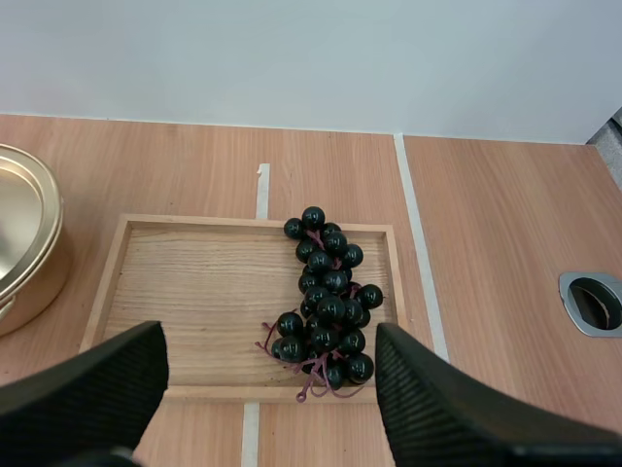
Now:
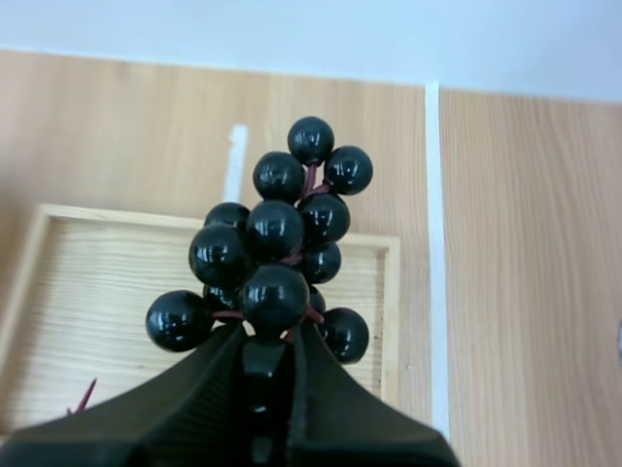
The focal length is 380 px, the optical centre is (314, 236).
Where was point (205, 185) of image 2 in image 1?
[242, 202]
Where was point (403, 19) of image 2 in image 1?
[376, 88]
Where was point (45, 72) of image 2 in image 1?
[114, 133]
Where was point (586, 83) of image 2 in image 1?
[500, 128]
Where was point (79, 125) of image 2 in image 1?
[141, 166]
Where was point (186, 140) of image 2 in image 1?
[224, 174]
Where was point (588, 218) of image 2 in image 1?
[520, 213]
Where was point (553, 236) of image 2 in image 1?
[499, 226]
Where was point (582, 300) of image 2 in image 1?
[528, 266]
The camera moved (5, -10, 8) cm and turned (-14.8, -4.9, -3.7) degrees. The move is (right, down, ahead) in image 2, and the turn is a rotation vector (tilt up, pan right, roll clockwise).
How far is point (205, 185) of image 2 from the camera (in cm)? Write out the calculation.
Same point in image 1: (242, 202)
Lens distortion: small
With the camera's turn undone = (242, 202) rotated by (14.8, 4.9, 3.7) degrees = (278, 96)
Disparity in y = 96 − 185 = -89 px
Pixels from centre = 96 − 236 = -140 px
Depth = (focal length × move down − pixels from centre × move ahead) ÷ disparity = (380 × (-10) − (-140) × 8) ÷ (-89) = (-3800 − (-1120)) ÷ (-89) = -2680 ÷ (-89) = 30.1 cm
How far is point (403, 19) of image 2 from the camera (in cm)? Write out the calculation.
Same point in image 1: (376, 88)
Lens distortion: small
With the camera's turn undone = (376, 88) rotated by (14.8, 4.9, 3.7) degrees = (437, -39)
Disparity in y = -39 − 19 = -58 px
Pixels from centre = -39 − 236 = -275 px
Depth = (focal length × move down − pixels from centre × move ahead) ÷ disparity = (380 × (-10) − (-275) × 8) ÷ (-58) = (-3800 − (-2200)) ÷ (-58) = -1600 ÷ (-58) = 27.6 cm
